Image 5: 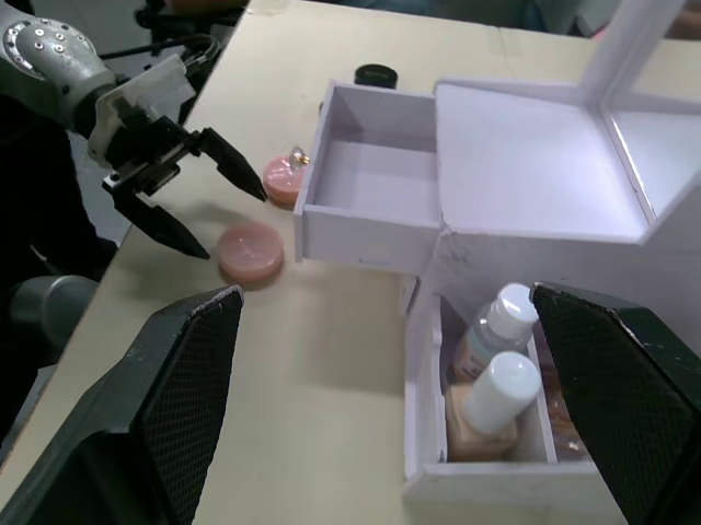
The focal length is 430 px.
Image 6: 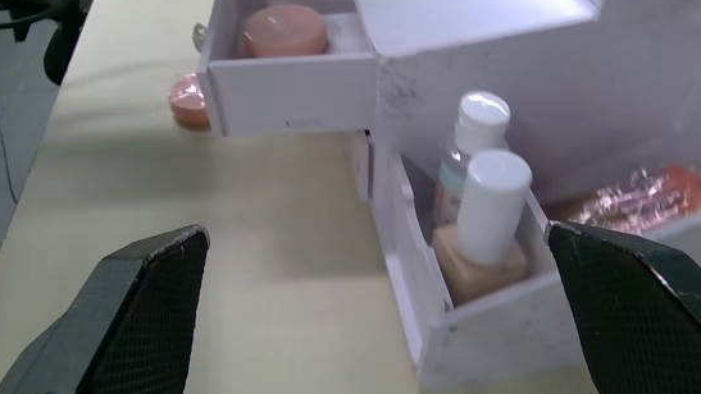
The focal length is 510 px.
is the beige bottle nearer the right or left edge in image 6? right
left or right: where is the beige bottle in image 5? right
